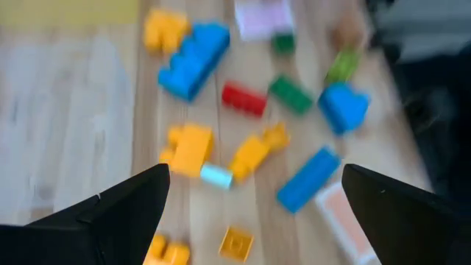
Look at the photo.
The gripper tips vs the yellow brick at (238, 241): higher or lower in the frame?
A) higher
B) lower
A
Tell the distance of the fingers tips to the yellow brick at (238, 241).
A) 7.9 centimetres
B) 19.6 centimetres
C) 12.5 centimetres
B
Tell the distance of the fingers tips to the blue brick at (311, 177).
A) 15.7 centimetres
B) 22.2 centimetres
B
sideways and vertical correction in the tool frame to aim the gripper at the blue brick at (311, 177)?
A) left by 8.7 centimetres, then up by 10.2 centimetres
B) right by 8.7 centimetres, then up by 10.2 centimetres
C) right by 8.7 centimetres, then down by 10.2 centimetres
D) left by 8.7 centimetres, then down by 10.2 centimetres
C
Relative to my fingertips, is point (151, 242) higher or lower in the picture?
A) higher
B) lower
B
